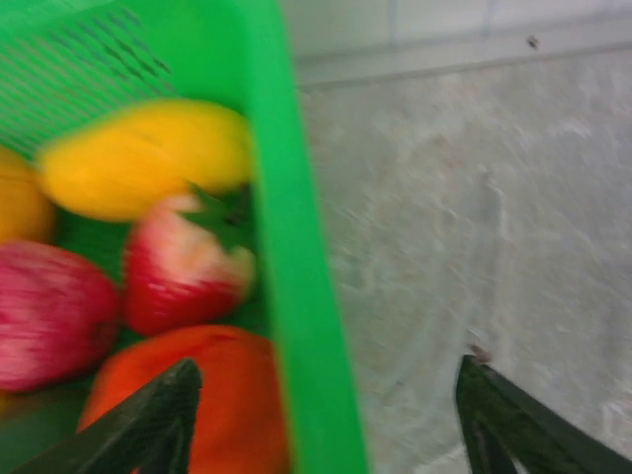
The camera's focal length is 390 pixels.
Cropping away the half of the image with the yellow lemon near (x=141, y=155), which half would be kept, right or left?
right
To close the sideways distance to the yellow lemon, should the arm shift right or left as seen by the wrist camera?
left
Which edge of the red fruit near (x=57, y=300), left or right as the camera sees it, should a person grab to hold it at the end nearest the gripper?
right
